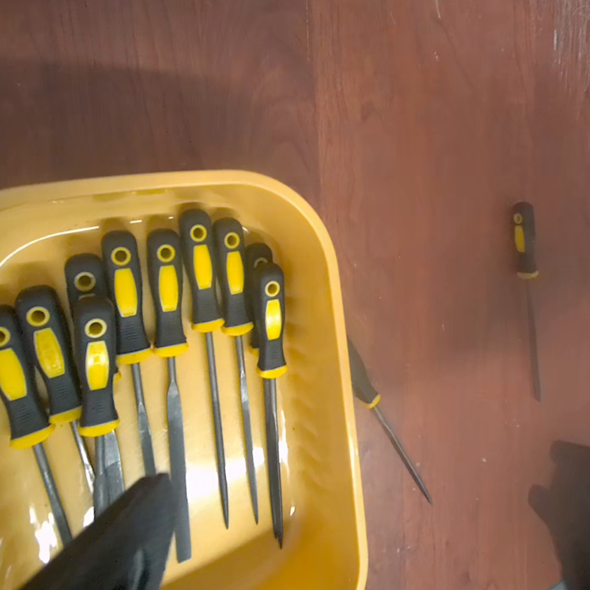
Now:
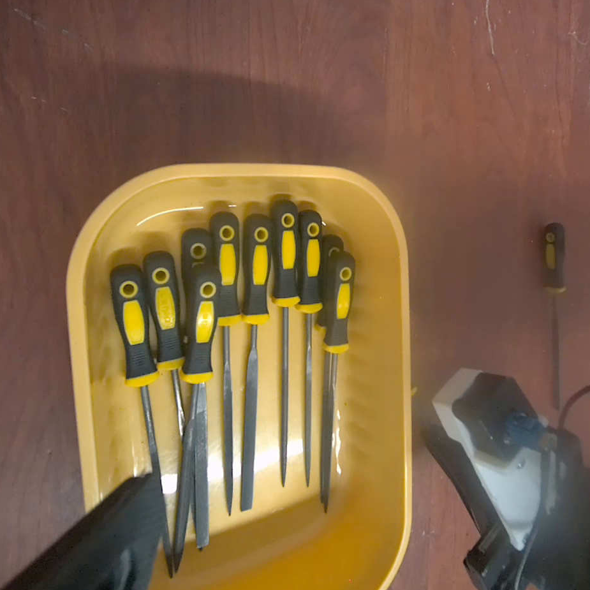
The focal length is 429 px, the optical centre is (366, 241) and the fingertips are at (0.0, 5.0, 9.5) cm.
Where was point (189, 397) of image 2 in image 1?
[94, 451]
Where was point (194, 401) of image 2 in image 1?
[101, 454]
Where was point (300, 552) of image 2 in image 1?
out of view
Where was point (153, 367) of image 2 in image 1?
[45, 421]
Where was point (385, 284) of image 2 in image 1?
[317, 296]
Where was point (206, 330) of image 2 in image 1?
[100, 375]
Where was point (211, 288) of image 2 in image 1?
[100, 325]
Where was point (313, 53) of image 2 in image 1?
[218, 32]
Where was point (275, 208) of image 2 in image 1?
[182, 220]
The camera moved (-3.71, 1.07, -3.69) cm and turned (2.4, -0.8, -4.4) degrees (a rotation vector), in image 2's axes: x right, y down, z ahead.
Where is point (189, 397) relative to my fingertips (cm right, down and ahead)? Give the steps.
In image 1: (94, 451)
Lens distortion: small
Without the rotation = (94, 451) rotated by (-2.4, 0.8, 4.4) degrees = (81, 450)
Parallax in x = 81 − 189 = -108 px
Pixels from centre = 81 − 366 = -285 px
Depth = (focal length × move right − pixels from centre × move ahead) / parallax = (429 × (-3.71) − (-285) × (-3.69)) / (-108) = (-1591.59 − 1051.65) / (-108) = -2643.24 / (-108) = 24.5 cm
Right of the camera ≈ -10.0 cm
Down from the camera ≈ 8.3 cm
Offset = (right, down, depth) − fingertips = (-10.0, 8.3, 24.5) − (0.0, 5.0, 9.5) = (-10.0, 3.3, 15.0) cm
Would closing now pinch that exact spot? no
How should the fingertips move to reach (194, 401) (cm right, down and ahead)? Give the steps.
In image 1: (101, 454)
Lens distortion: small
Without the rotation = (101, 454) rotated by (-2.4, 0.8, 4.4) degrees = (87, 454)
Parallax in x = 87 − 194 = -107 px
Pixels from centre = 87 − 366 = -279 px
Depth = (focal length × move right − pixels from centre × move ahead) / parallax = (429 × (-3.71) − (-279) × (-3.69)) / (-107) = (-1591.59 − 1029.51) / (-107) = -2621.1 / (-107) = 24.5 cm
Right of the camera ≈ -9.8 cm
Down from the camera ≈ 8.6 cm
Offset = (right, down, depth) − fingertips = (-9.8, 8.6, 24.5) − (0.0, 5.0, 9.5) = (-9.8, 3.6, 15.0) cm
Would closing now pinch that exact spot? no
